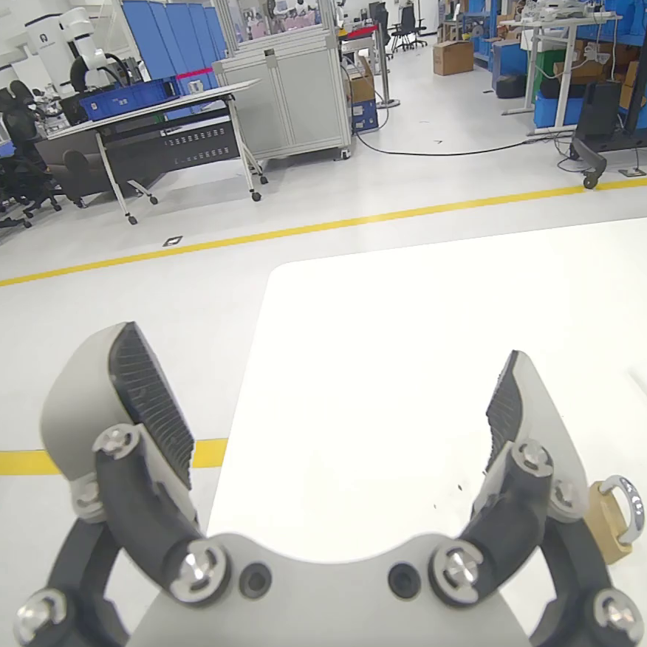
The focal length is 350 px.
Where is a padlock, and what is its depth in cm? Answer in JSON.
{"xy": [614, 536], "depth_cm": 21.6}
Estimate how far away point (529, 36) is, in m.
3.039
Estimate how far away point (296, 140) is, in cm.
303.4
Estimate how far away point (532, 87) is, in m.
3.113
